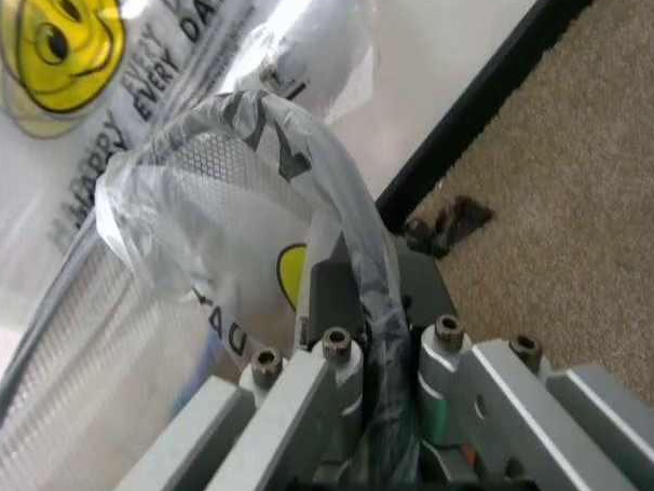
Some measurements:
extra depth of the point at <85, 27> over the point at <77, 360> ... 0.06 meters
lens-to-point at <626, 128> distance ... 0.32 meters
greater camera distance (the point at <69, 325>, the point at <458, 9>) ... The point at <458, 9>
camera-nearest of the point at <489, 40> and the point at <135, 199> ... The point at <135, 199>
distance the point at <489, 40> to the point at <458, 9> ... 0.05 meters
real distance the point at <69, 325> to the point at <85, 27> ... 0.16 meters
the point at <135, 199> to the point at <626, 128> dist ... 0.40 meters
